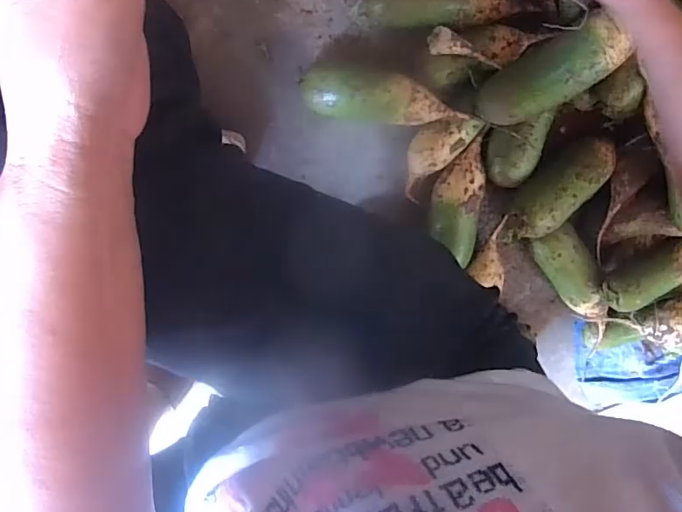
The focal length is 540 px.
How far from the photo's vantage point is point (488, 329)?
1.276ft

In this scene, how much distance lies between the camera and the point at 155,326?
1.003 feet

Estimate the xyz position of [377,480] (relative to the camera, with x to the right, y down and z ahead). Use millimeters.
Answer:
(13, 93, 207)

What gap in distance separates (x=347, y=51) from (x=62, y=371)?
51.8 cm

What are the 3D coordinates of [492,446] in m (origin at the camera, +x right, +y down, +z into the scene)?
(0.061, 0.081, 0.208)

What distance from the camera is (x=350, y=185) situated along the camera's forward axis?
654 mm

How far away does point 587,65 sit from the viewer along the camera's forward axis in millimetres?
461

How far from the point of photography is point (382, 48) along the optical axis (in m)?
0.574

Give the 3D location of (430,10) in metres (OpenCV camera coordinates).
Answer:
(0.091, -0.261, 0.521)

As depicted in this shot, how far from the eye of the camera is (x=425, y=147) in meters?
0.594

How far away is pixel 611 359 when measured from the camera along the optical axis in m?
0.778

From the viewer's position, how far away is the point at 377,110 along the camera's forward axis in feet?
1.864

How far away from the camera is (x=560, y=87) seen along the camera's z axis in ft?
1.579
